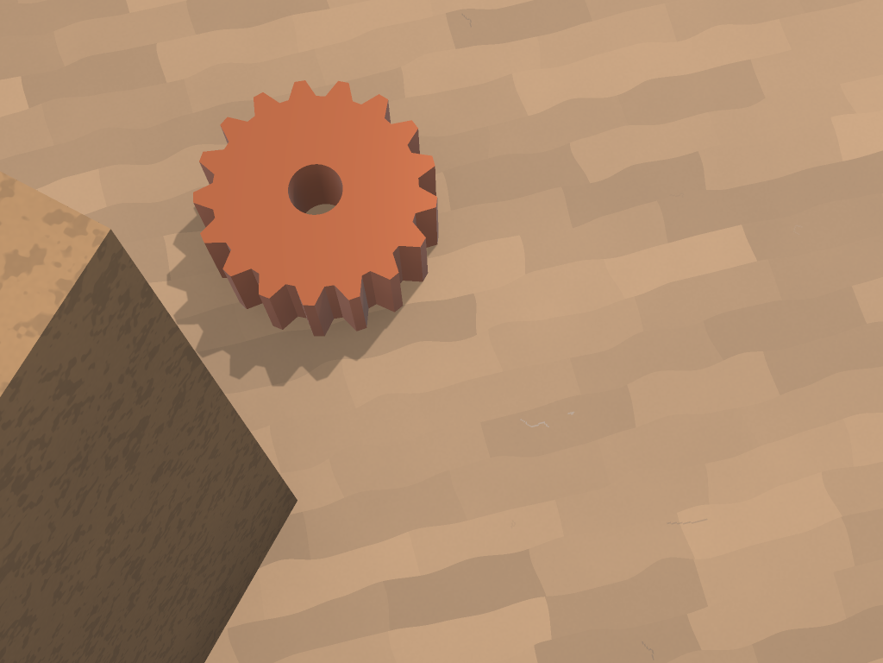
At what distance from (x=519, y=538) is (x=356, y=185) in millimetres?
90

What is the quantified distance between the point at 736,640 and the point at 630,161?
4.70 inches

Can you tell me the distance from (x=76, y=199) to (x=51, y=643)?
0.163m

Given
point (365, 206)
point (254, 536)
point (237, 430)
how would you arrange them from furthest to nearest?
point (365, 206)
point (254, 536)
point (237, 430)

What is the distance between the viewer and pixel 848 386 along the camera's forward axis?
307 millimetres

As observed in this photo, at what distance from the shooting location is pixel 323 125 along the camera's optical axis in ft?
0.991

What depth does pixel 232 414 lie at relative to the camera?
0.705 ft

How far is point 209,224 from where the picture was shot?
308mm

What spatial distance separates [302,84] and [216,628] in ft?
0.417

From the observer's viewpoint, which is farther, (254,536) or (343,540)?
(343,540)

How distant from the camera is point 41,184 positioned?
324mm

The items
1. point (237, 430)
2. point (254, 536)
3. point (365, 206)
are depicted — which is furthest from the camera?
point (365, 206)

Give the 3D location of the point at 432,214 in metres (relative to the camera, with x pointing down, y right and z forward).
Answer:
(-0.027, -0.002, 0.299)

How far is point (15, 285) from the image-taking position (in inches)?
5.34

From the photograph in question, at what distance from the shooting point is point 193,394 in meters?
0.191

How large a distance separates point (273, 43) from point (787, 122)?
13.4 centimetres

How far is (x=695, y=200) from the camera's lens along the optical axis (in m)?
0.321

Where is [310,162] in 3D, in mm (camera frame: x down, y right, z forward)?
(-39, -30, 299)

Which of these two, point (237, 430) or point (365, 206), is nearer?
point (237, 430)

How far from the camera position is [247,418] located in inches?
12.04

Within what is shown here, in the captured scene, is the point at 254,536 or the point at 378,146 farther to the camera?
the point at 378,146

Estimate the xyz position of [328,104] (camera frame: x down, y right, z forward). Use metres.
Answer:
(-0.054, -0.027, 0.304)

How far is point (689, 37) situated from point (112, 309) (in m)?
0.226
